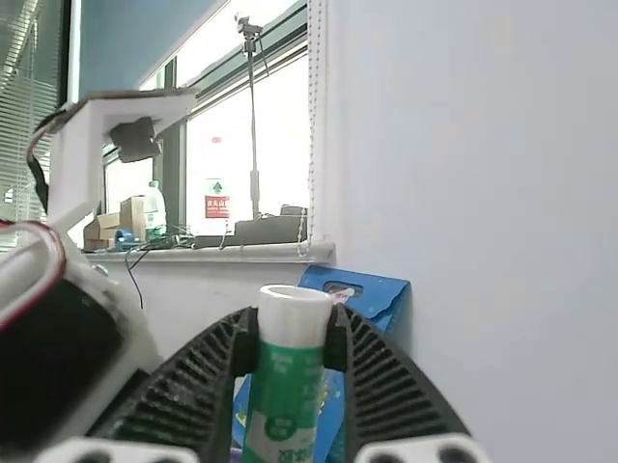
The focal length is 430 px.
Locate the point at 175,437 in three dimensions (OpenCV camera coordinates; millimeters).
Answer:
(-25, 36, 77)

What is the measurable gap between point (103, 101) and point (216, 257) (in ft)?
2.47

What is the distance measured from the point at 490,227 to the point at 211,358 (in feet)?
1.38

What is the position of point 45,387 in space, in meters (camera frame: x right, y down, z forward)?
(-0.062, 0.036, 0.100)

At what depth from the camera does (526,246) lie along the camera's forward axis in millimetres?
433

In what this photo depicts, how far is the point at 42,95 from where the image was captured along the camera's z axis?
2000 millimetres

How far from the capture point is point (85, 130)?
0.424ft

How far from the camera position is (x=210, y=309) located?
3.022 feet

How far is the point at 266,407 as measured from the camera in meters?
0.11

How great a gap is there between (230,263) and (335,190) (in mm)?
326

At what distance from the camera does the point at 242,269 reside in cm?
83.3

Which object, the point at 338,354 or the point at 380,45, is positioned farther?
the point at 380,45

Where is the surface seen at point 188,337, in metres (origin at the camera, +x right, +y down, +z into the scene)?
(-0.294, 0.239, 0.991)

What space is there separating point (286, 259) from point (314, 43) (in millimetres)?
356

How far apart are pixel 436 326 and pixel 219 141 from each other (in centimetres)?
73.7

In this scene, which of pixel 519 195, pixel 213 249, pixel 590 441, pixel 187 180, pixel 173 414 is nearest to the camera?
pixel 173 414

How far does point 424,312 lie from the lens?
0.52 meters

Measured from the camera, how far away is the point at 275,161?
0.93m

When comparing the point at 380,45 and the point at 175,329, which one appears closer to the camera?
the point at 380,45

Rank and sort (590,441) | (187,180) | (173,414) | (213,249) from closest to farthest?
(173,414) < (590,441) < (213,249) < (187,180)

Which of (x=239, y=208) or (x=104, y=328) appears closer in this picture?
(x=104, y=328)

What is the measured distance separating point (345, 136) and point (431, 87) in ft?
0.50

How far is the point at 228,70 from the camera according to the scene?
3.744 ft
